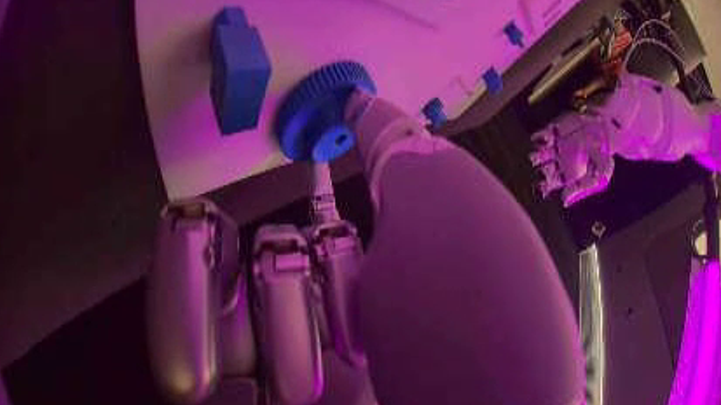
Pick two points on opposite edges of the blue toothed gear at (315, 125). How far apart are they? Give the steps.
Physical span ~ 5.1 cm
Edge pixels: (300, 161), (342, 61)
Span in pixels = sqrt((342 - 300)**2 + (161 - 61)**2) = 108 px
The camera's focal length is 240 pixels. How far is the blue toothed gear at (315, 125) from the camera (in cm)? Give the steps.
Depth = focal length * physical span / span in pixels = 240 * 5.1 / 108 = 11.3 cm
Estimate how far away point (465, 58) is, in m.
0.188
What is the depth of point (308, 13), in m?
0.067
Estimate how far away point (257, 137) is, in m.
0.111
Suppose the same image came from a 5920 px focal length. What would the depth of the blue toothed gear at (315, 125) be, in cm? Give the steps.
Depth = focal length * physical span / span in pixels = 5920 * 5.1 / 108 = 279.6 cm
